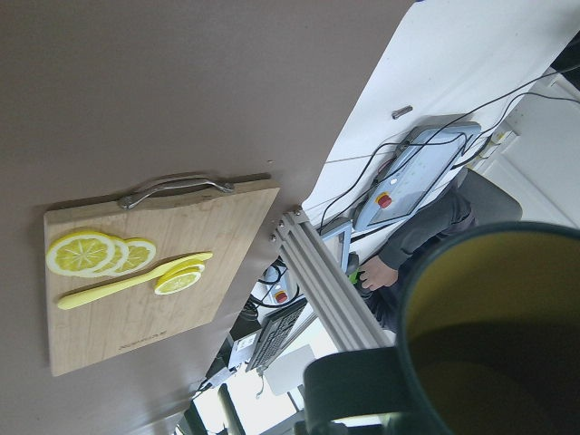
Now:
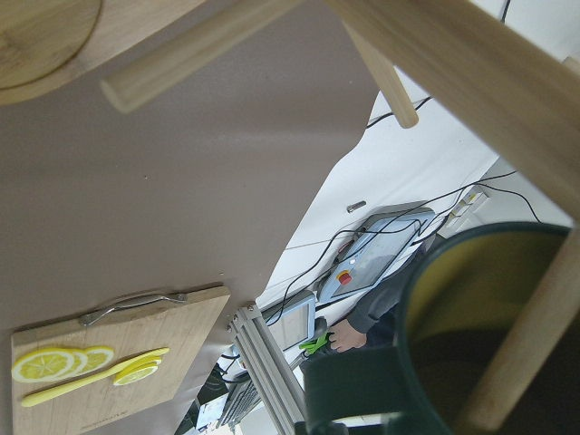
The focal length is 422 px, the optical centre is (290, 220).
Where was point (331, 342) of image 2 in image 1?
[362, 281]
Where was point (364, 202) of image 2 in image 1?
[411, 107]
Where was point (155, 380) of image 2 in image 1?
[196, 294]
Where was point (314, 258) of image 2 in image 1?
[352, 178]
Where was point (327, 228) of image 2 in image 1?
[370, 139]
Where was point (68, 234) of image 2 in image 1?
[104, 67]
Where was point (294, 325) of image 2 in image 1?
hidden
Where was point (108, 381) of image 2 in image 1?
[148, 288]
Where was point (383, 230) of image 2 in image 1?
[429, 142]
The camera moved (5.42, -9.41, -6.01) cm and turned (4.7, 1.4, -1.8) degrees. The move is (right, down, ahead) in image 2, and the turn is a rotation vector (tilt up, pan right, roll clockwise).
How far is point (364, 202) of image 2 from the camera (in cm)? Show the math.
Match in image 1: (411, 107)
Lens distortion: small
Corrected for the turn = (411, 107) rotated by (-4.7, -1.4, 1.8) degrees = (401, 148)
Disparity in y = 148 − 202 = -54 px
Pixels from centre = 148 − 220 = -72 px
Depth = (focal length × move down − pixels from centre × move ahead) / disparity = (422 × (-9.41) − (-72) × (-6.01)) / (-54) = (-3971.02 − 432.72) / (-54) = -4403.74 / (-54) = 81.6 cm
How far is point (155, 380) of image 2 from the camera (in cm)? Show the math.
Match in image 1: (196, 294)
Lens distortion: small
Corrected for the turn = (196, 294) rotated by (-4.7, -1.4, 1.8) degrees = (180, 328)
Disparity in y = 328 − 380 = -52 px
Pixels from centre = 328 − 220 = 108 px
Depth = (focal length × move down − pixels from centre × move ahead) / disparity = (422 × (-9.41) − 108 × (-6.01)) / (-52) = (-3971.02 − (-649.08)) / (-52) = -3321.94 / (-52) = 63.9 cm
